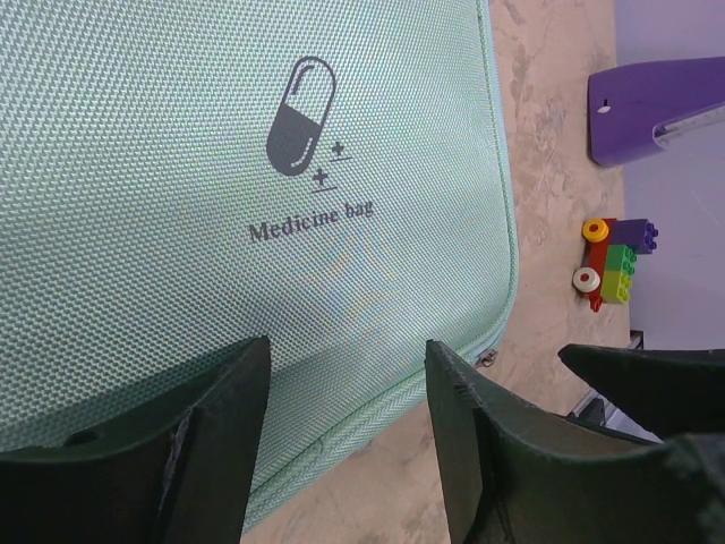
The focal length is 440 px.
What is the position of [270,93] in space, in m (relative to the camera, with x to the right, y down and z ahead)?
(-0.031, -0.056, 0.135)

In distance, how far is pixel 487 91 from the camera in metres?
0.22

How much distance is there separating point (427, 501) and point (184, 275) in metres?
0.30

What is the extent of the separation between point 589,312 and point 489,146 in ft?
1.40

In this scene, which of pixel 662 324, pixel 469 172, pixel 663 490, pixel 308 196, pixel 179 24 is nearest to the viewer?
pixel 663 490

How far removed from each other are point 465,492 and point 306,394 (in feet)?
0.25

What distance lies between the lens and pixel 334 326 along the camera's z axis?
0.16m

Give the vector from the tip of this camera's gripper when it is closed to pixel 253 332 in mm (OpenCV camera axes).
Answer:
(-28, -7, -10)

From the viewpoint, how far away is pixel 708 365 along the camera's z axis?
0.22 meters

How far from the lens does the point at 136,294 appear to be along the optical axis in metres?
0.11

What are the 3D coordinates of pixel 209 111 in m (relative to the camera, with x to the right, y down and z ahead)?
(-0.045, -0.046, 0.123)

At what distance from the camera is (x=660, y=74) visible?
49.0 centimetres

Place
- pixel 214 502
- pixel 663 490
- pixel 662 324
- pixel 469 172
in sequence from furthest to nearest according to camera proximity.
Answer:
pixel 662 324 → pixel 469 172 → pixel 214 502 → pixel 663 490

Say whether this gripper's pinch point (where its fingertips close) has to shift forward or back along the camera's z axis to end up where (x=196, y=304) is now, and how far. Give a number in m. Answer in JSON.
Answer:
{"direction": "back", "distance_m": 0.024}

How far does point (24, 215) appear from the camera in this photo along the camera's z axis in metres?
0.10

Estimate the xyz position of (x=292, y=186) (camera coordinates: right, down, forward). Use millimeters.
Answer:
(-25, -29, 143)

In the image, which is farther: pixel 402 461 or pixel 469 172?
pixel 402 461

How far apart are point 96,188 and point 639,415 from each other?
0.948ft

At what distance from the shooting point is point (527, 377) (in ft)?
1.49

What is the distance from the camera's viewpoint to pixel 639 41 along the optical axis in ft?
1.97

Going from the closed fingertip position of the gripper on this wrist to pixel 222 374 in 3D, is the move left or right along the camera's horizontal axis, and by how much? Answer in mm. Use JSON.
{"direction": "left", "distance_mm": 28}

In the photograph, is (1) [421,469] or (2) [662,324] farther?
(2) [662,324]

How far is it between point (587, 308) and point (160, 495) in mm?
581

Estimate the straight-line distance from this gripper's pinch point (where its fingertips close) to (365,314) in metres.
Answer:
0.03

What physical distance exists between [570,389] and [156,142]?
1.783 feet

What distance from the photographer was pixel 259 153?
0.13m

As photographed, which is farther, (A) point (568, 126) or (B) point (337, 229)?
(A) point (568, 126)
